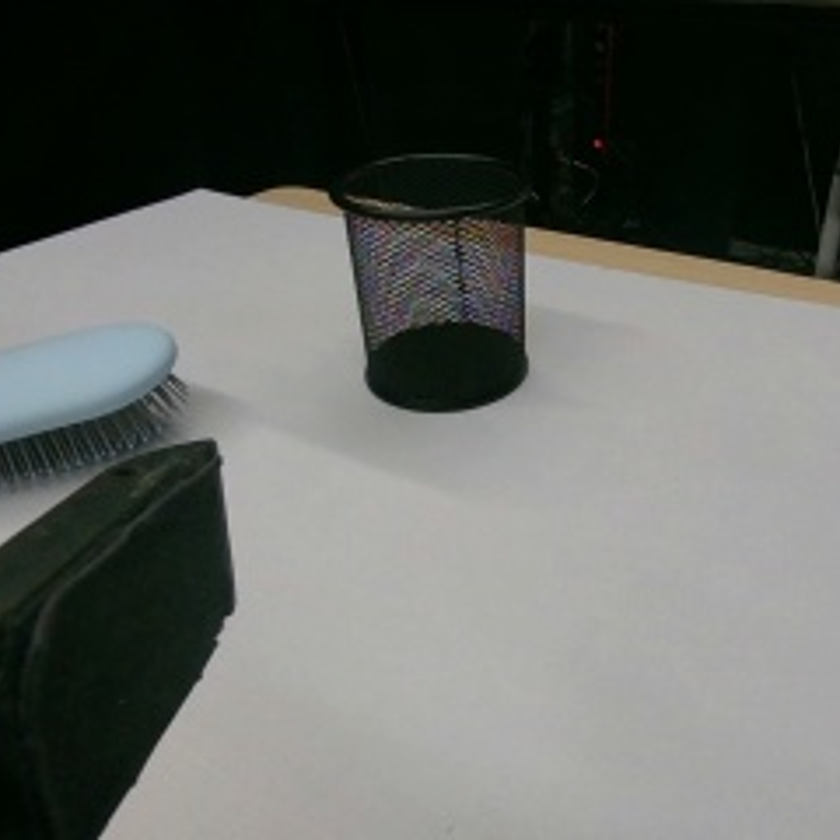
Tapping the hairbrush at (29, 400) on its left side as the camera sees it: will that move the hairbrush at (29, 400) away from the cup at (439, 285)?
no

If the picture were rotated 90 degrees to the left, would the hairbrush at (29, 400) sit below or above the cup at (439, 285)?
below

